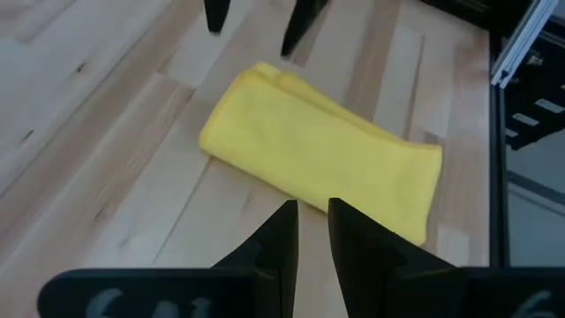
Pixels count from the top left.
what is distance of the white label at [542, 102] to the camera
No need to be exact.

48 cm

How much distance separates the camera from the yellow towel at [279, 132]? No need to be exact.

25 cm

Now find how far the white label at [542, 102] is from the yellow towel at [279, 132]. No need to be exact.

50 cm

